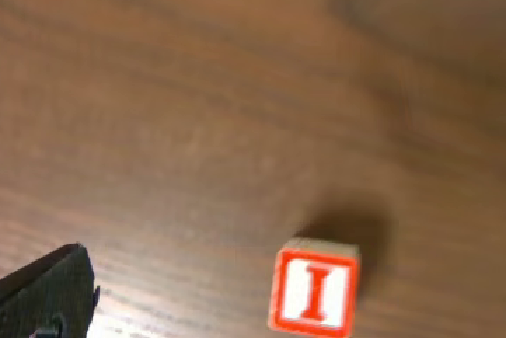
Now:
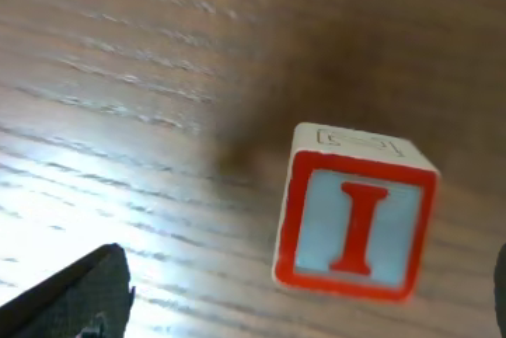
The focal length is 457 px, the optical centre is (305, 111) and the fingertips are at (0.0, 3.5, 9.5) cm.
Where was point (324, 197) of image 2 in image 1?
[297, 275]
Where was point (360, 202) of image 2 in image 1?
[316, 277]
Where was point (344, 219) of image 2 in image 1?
[308, 287]
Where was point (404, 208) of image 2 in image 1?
[340, 280]
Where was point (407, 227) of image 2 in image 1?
[342, 291]
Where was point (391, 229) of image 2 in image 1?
[334, 292]
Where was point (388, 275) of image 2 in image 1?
[334, 321]
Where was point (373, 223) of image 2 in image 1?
[324, 289]
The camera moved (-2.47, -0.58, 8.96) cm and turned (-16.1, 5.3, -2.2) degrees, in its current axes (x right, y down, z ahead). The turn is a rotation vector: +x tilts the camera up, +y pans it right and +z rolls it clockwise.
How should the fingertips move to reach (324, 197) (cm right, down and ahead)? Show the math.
Match in image 1: (297, 275)
Lens distortion: small
With the camera's turn undone = (297, 275) rotated by (16.1, -5.3, 2.2) degrees = (252, 139)
Shift in x = 252 - 324 = -72 px
Pixels from centre = 252 - 305 = -53 px
Depth = (focal length * move right - pixels from centre * move ahead) / shift = (457 * (-2.47) - (-53) * 8.96) / (-72) = (-1128.79 - (-474.88)) / (-72) = -653.91 / (-72) = 9.1 cm
Right of the camera = (x - centre x) * depth / focal length = (324 - 305) * 9.1 / 457 = 0.4 cm
Down from the camera = (y - centre y) * depth / focal length = (197 - 111) * 9.1 / 457 = 1.7 cm
From the fingertips = (right, down, depth) - fingertips = (0.4, 1.7, 9.1) - (0.0, 3.5, 9.5) = (0.4, -1.8, -0.4) cm
If I closed now, would that point be between the fingertips? maybe
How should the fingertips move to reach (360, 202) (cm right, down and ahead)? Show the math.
Match in image 1: (316, 277)
Lens distortion: small
With the camera's turn undone = (316, 277) rotated by (16.1, -5.3, 2.2) degrees = (270, 142)
Shift in x = 270 - 360 = -90 px
Pixels from centre = 270 - 305 = -35 px
Depth = (focal length * move right - pixels from centre * move ahead) / shift = (457 * (-2.47) - (-35) * 8.96) / (-90) = (-1128.79 - (-313.6)) / (-90) = -815.19 / (-90) = 9.1 cm
Right of the camera = (x - centre x) * depth / focal length = (360 - 305) * 9.1 / 457 = 1.1 cm
Down from the camera = (y - centre y) * depth / focal length = (202 - 111) * 9.1 / 457 = 1.8 cm
From the fingertips = (right, down, depth) - fingertips = (1.1, 1.8, 9.1) - (0.0, 3.5, 9.5) = (1.1, -1.7, -0.4) cm
If I closed now, would that point be between the fingertips? maybe
